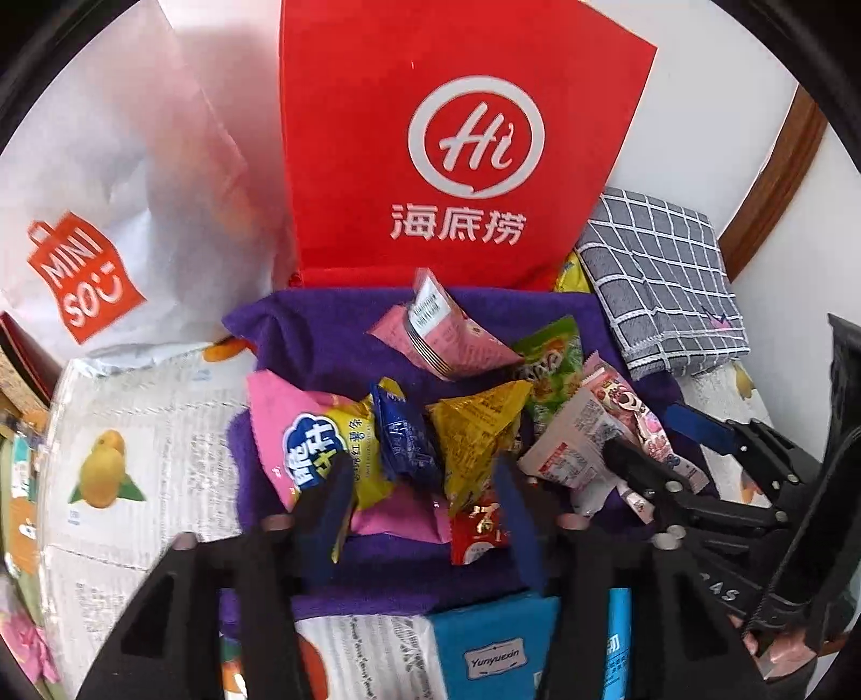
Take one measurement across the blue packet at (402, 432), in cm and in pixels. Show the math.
Physical size ≈ 4.8 cm
Endpoints: (392, 394), (416, 486)
Size in pixels = √((416 − 392)² + (486 − 394)²) = 95 px
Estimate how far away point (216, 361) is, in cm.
22.3
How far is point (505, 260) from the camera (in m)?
0.243
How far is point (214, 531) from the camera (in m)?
0.157
